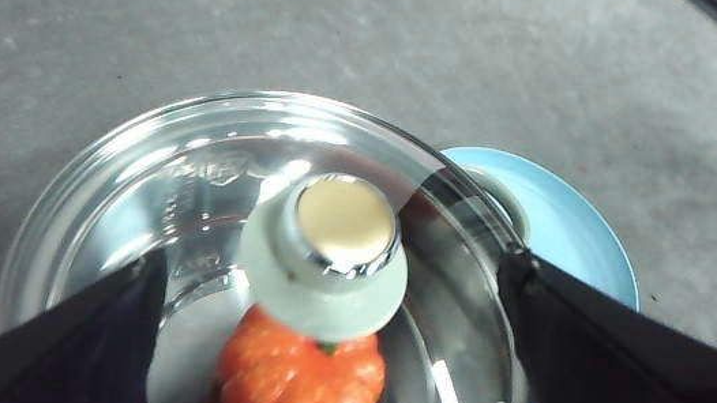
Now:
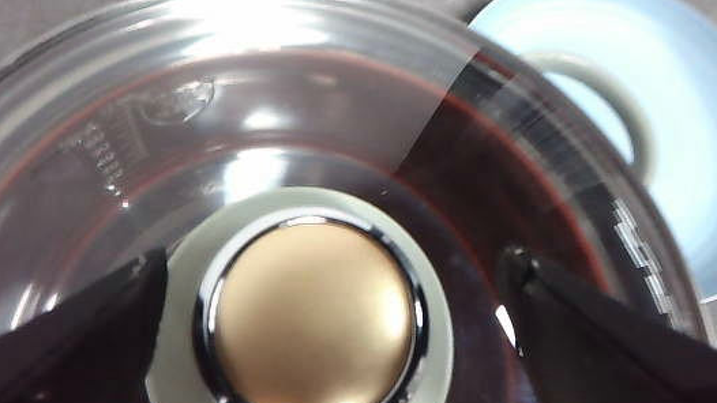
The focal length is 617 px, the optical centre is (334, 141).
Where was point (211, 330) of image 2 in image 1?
[294, 217]
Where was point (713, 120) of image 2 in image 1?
[584, 261]
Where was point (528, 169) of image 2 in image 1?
[452, 228]
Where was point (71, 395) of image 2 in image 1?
on the gripper
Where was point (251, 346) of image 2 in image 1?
[314, 225]
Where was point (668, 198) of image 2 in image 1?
hidden
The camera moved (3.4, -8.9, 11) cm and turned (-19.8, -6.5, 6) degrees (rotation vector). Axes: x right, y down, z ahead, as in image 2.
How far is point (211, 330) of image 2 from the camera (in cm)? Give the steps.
Same point in image 1: (294, 217)
Lens distortion: small
Corrected for the turn = (294, 217) rotated by (19.8, 6.5, -6) degrees = (361, 1)
Disparity in y = 1 - 330 = -329 px
Pixels from centre = 1 - 141 = -140 px
Depth = (focal length · move down - pixels from centre · move ahead) / disparity = (617 · (-8.9) - (-140) · 11) / (-329) = (-5491.3 - (-1540)) / (-329) = -3951.3 / (-329) = 12.0 cm
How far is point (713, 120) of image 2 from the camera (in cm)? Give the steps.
Same point in image 1: (584, 261)
Lens distortion: small
Corrected for the turn = (584, 261) rotated by (19.8, 6.5, -6) degrees = (671, 14)
Disparity in y = 14 - 120 = -106 px
Pixels from centre = 14 - 141 = -127 px
Depth = (focal length · move down - pixels from centre · move ahead) / disparity = (617 · (-8.9) - (-127) · 11) / (-106) = (-5491.3 - (-1397)) / (-106) = -4094.3 / (-106) = 38.6 cm
